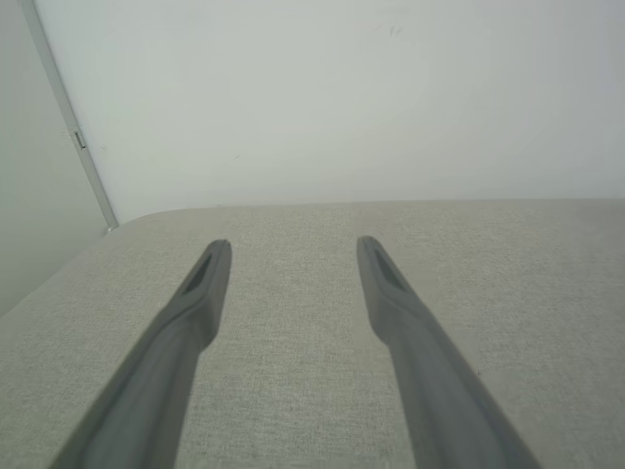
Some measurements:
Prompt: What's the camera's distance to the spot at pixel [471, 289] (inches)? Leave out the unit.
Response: 11.7

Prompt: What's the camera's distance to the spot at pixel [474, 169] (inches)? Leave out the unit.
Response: 25.2

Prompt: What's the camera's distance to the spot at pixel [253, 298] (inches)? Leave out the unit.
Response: 12.1

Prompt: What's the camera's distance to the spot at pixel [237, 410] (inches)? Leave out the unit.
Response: 8.6

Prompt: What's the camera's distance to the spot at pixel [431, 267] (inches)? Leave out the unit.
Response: 12.9

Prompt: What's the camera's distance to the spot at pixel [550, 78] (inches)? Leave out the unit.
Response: 21.5

